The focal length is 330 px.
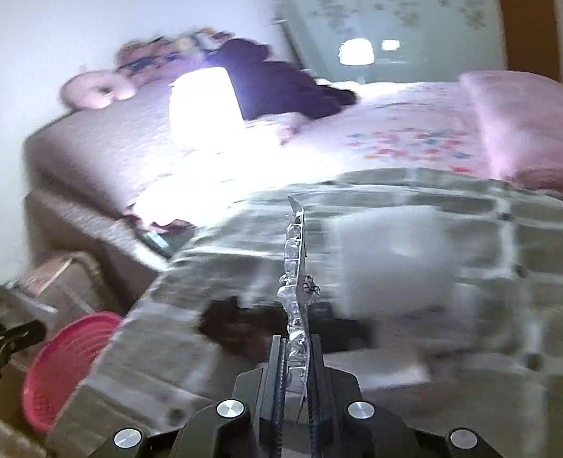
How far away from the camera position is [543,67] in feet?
8.161

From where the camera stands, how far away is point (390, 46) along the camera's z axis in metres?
2.984

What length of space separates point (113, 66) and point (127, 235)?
0.994m

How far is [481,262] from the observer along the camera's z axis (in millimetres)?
274

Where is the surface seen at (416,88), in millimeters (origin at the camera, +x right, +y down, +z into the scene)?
(835, -919, 1845)

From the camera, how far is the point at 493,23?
92.78 inches

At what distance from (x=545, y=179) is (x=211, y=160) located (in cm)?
104.9

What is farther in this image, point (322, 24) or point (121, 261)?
point (322, 24)

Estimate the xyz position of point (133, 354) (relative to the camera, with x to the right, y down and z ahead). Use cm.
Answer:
(-14.1, 11.4, 27.3)

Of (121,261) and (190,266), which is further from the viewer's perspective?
(121,261)

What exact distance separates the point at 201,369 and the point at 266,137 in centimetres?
106.5

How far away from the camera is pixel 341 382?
0.087 meters

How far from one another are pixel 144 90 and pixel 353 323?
1.489 meters

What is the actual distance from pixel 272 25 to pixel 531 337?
3.348 m

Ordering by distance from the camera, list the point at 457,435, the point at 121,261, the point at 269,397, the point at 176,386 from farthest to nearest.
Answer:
the point at 121,261
the point at 176,386
the point at 269,397
the point at 457,435

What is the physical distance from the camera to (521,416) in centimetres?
14.6

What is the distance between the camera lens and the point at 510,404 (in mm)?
156

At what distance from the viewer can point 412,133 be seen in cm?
104.4

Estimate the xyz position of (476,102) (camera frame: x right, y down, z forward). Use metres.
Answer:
(0.769, -0.532, 1.094)

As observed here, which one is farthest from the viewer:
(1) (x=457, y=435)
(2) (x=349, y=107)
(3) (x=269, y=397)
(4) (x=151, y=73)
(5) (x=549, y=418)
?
(2) (x=349, y=107)

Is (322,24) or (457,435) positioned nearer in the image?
(457,435)

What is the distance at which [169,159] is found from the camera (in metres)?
1.190

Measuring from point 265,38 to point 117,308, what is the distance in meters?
2.658
